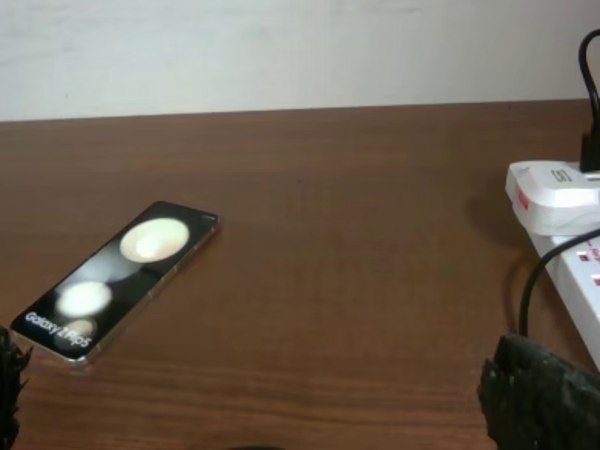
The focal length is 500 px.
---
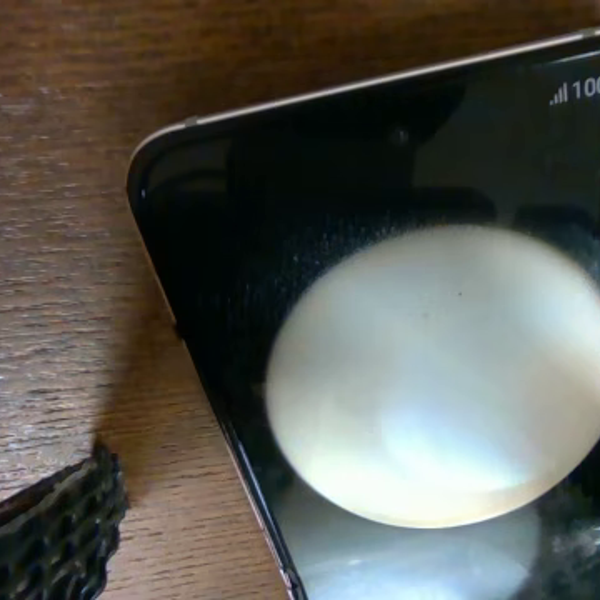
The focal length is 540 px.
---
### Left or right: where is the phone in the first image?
left

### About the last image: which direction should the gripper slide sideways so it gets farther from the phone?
left

